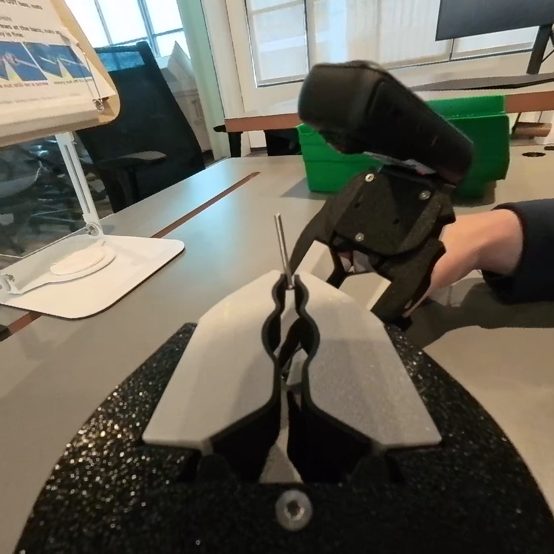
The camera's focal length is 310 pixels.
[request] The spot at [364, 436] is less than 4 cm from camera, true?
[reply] no
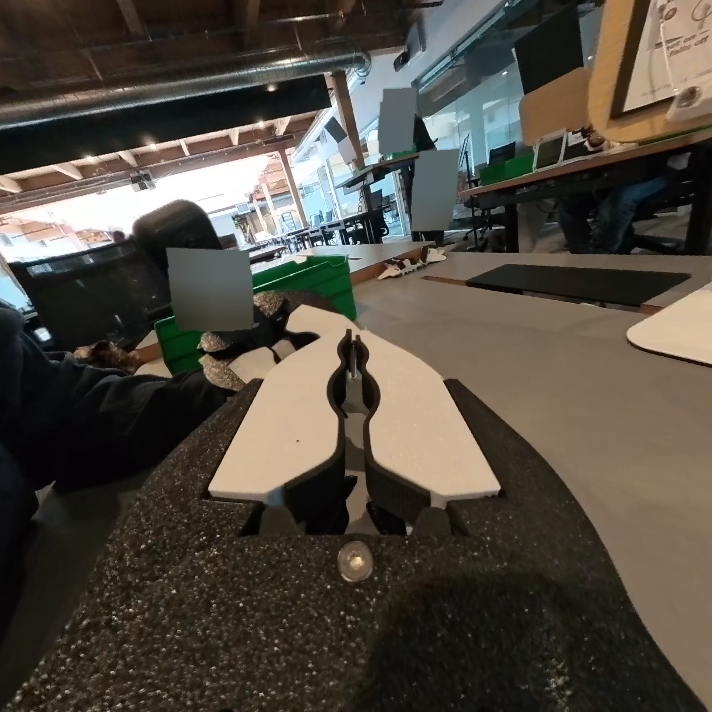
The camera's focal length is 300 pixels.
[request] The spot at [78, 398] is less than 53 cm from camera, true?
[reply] yes
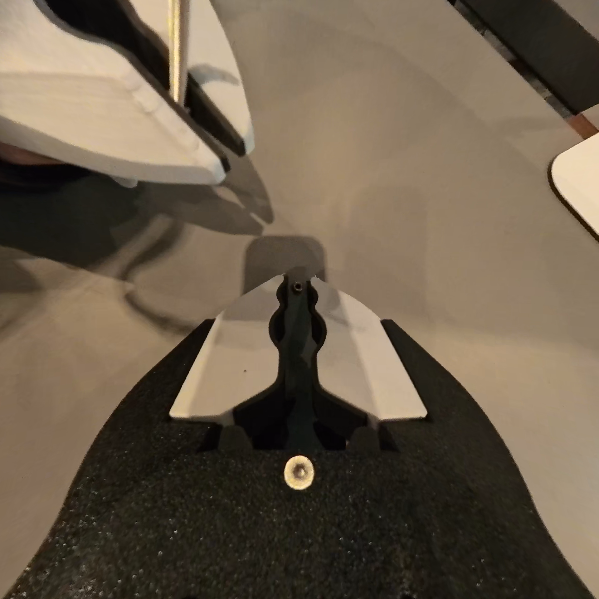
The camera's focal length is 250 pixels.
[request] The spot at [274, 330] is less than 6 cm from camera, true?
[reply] no
